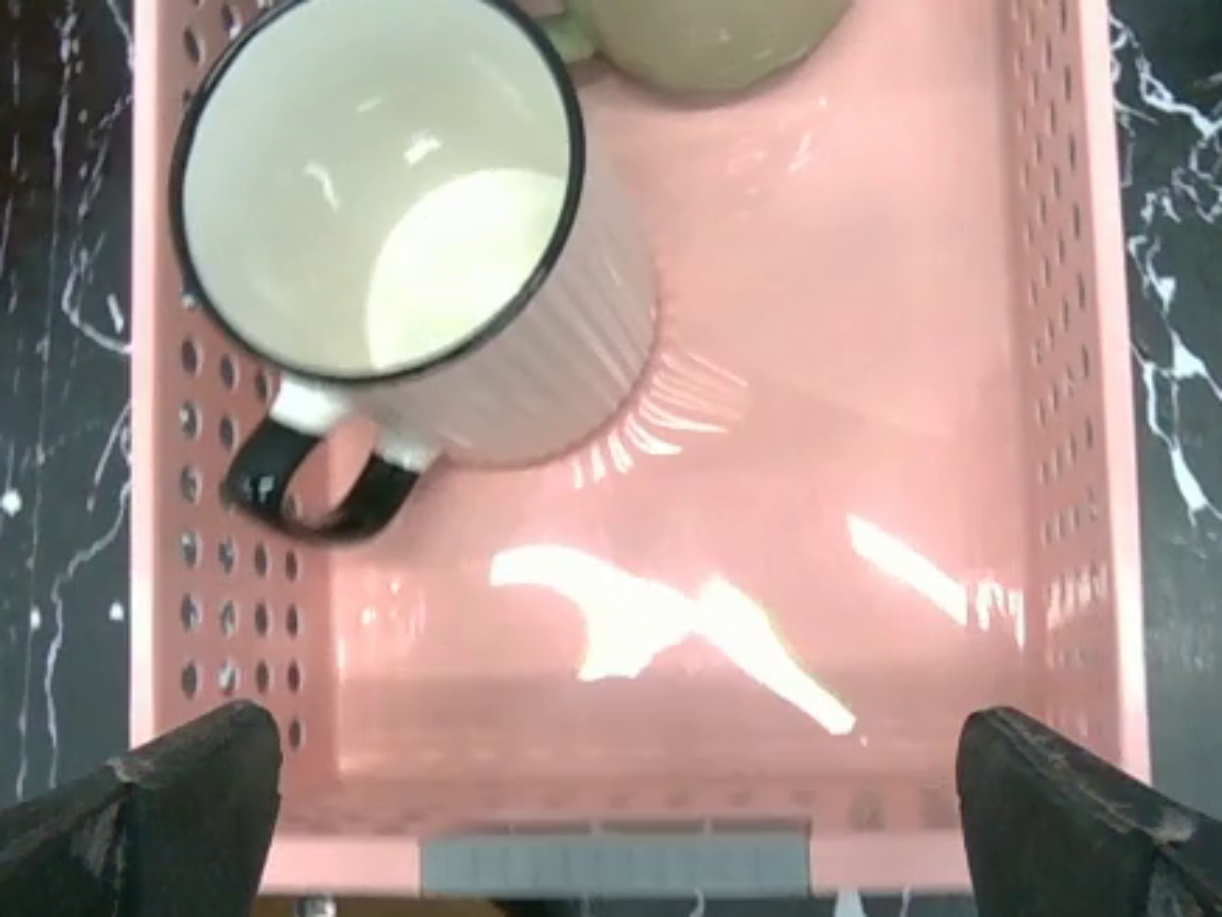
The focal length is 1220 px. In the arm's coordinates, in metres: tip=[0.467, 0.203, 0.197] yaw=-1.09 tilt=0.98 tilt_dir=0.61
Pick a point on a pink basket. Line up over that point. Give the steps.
Pink basket: at (626, 682)
Going straight down, the gripper lands at: (766, 719)
Gap right in the image ≈ -0.037 m
Gap up in the image ≈ 0.009 m
Image right, in the arm's axes = (cos(yaw), sin(yaw)) = (cos(-1.09), sin(-1.09)) = (0.462, -0.887)
Image up, in the arm's axes = (-sin(yaw), cos(yaw)) = (0.887, 0.462)
Move = gap right × image right + gap up × image up = -0.037 × (0.462, -0.887) + 0.009 × (0.887, 0.462) = (-0.009, 0.037) m
Goal = tip + move = (0.467, 0.203) + (-0.009, 0.037) = (0.458, 0.240) m
Length of the move = √((-0.009)² + 0.037²) = 0.038 m
Already lined up (within 0.02 m)? 0.038 ≥ 0.02, so no
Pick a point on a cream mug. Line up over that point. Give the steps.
Cream mug: at (320, 178)
Going straight down, the gripper lands at: (766, 719)
Gap right in the image ≈ -0.083 m
Gap up in the image ≈ 0.115 m
Image right, in the arm's axes = (cos(yaw), sin(yaw)) = (cos(-1.09), sin(-1.09)) = (0.462, -0.887)
Image up, in the arm's axes = (-sin(yaw), cos(yaw)) = (0.887, 0.462)
Move = gap right × image right + gap up × image up = -0.083 × (0.462, -0.887) + 0.115 × (0.887, 0.462) = (0.064, 0.127) m
Goal = tip + move = (0.467, 0.203) + (0.064, 0.127) = (0.531, 0.330) m
Length of the move = √(0.064² + 0.127²) = 0.142 m
Already lined up (within 0.02 m)? 0.142 ≥ 0.02, so no
